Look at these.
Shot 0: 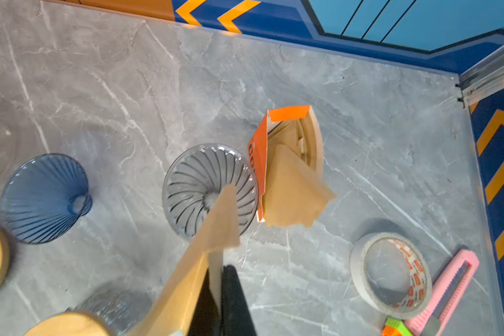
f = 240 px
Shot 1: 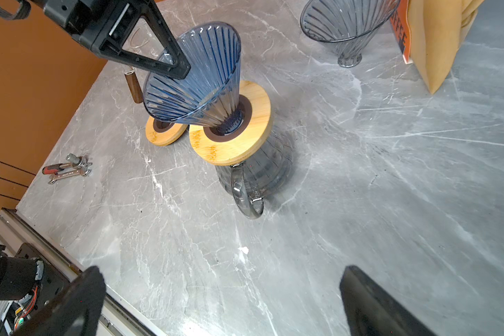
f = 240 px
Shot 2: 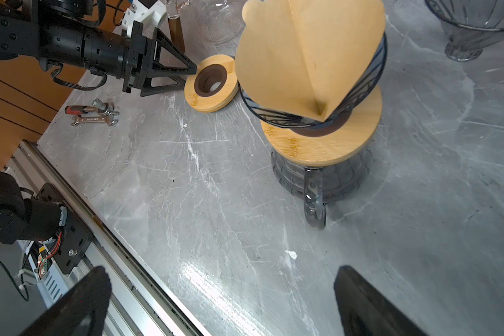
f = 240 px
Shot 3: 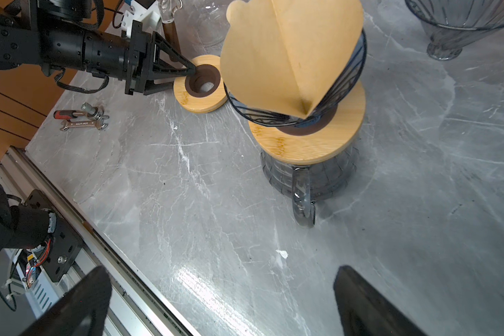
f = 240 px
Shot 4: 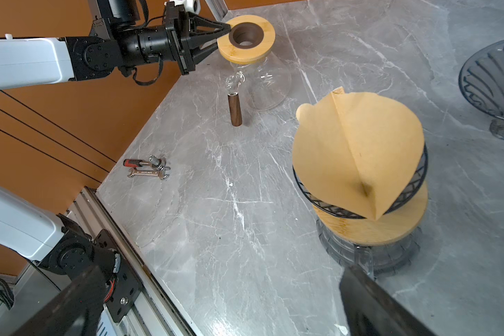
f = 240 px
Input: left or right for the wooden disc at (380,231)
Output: right
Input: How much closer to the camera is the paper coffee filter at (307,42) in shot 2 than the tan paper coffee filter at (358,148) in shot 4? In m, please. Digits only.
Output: 0.035
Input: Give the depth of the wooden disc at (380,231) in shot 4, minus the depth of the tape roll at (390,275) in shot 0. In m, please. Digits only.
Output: -0.119
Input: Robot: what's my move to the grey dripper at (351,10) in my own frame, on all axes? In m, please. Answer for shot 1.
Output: right: 0.179, up: 0.096, forward: 0.306
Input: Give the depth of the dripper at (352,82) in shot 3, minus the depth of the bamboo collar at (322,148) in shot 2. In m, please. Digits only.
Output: -0.056
